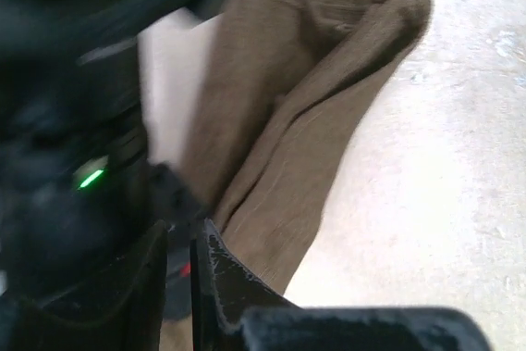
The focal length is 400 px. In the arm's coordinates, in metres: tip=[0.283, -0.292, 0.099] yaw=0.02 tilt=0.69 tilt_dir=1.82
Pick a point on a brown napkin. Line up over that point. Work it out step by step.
Brown napkin: pixel (311, 47)
Going straight down, the gripper lands at: (198, 209)
Offset right in the picture ≈ 0.051 m
Offset up in the picture ≈ 0.077 m
Picture right, in the arm's axes = (cos(yaw), sin(yaw)) = (cos(0.02), sin(0.02)) = (1.000, 0.020)
Picture up, in the arm's axes = (-sin(yaw), cos(yaw)) = (-0.020, 1.000)
Move = offset right · picture right + offset up · picture up = 0.051 · (1.000, 0.020) + 0.077 · (-0.020, 1.000) = (0.049, 0.078) m
New position = tip + move = (0.283, -0.292) + (0.049, 0.078) = (0.332, -0.214) m
Distance to move = √(0.049² + 0.078²) = 0.092 m
Lined up before moving (within 0.02 m)? 0.092 ≥ 0.02, so no
